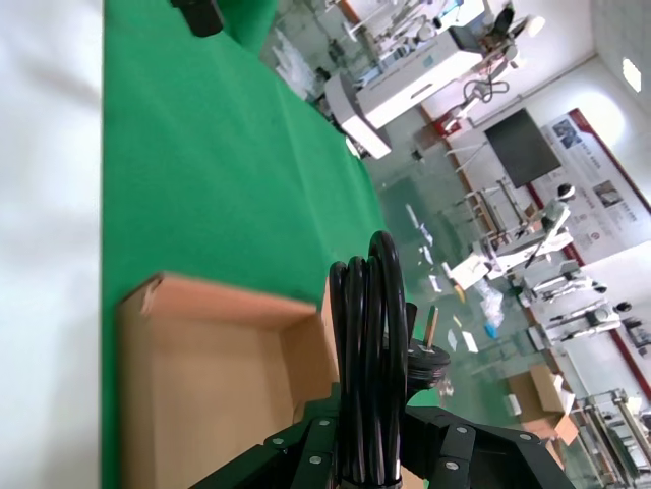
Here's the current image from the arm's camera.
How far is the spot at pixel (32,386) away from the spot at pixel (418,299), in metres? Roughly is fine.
Around 2.98 meters.

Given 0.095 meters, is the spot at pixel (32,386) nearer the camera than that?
no

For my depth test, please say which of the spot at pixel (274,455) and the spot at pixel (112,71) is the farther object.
The spot at pixel (112,71) is further.

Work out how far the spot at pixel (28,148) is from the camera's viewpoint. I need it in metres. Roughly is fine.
Approximately 0.28 meters.

